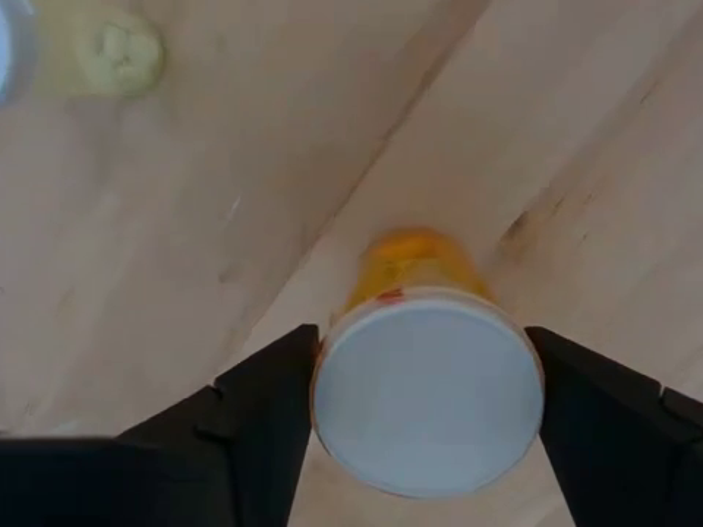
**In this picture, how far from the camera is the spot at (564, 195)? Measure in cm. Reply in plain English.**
That's 14.5 centimeters.

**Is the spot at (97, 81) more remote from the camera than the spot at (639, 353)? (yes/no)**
no

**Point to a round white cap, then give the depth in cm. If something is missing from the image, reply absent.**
(423, 384), 9.3 centimeters

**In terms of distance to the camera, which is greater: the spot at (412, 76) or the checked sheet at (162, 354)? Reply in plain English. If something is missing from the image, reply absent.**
absent

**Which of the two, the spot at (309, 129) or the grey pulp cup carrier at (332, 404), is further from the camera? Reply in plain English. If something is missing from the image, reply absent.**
absent

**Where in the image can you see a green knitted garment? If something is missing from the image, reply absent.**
absent

